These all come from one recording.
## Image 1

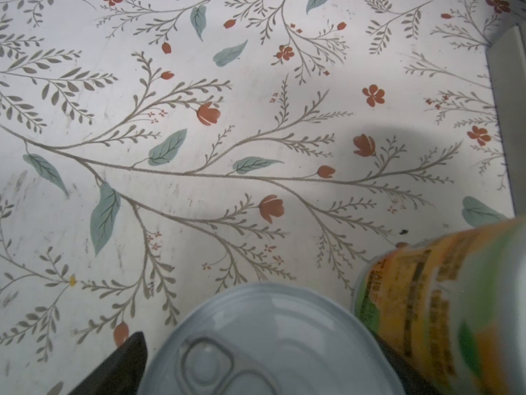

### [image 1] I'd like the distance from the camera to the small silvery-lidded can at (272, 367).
Somewhere near 6.7cm.

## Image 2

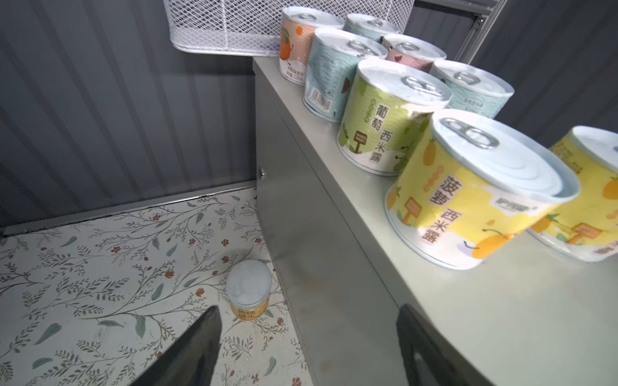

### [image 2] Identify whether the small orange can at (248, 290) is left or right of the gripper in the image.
Easy: left.

